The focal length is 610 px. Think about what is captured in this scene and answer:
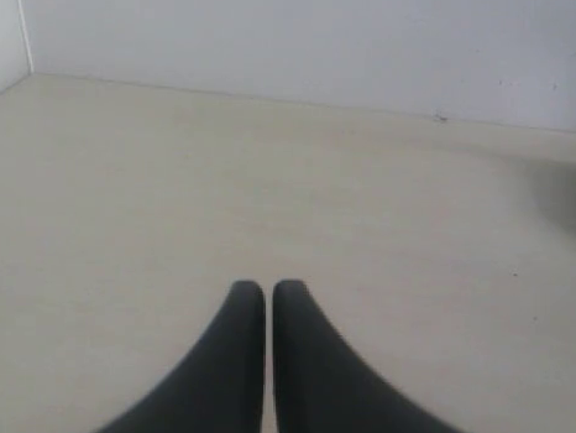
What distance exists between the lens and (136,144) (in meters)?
0.612

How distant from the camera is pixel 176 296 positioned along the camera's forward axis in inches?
16.51

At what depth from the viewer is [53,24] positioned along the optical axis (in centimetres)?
73.6

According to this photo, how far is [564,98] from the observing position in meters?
0.662

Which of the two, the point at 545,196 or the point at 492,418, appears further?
the point at 545,196

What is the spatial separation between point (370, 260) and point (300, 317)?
14.31 inches

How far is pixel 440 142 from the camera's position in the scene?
0.639m

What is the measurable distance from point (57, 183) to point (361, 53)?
1.160 feet

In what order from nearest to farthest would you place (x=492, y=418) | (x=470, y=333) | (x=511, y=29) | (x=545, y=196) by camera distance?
(x=492, y=418)
(x=470, y=333)
(x=545, y=196)
(x=511, y=29)

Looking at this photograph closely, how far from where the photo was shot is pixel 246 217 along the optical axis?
19.84 inches

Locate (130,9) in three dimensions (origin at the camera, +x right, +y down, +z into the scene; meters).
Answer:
(-0.185, -0.243, 0.702)

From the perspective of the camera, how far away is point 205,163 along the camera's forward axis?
1.905 feet

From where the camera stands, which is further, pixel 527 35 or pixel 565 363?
pixel 527 35

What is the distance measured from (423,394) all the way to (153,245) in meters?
0.224

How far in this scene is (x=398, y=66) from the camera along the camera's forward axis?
676mm

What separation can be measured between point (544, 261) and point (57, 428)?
352mm

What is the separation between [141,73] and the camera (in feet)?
2.445

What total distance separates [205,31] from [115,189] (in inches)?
10.23

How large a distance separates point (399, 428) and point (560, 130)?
68.8 centimetres

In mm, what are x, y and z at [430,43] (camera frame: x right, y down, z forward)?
(154, -187, 657)

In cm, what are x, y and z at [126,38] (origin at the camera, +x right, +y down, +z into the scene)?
(-19.5, -21.5, 72.4)

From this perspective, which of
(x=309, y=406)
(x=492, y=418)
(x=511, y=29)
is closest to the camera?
(x=309, y=406)

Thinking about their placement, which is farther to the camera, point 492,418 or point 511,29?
point 511,29
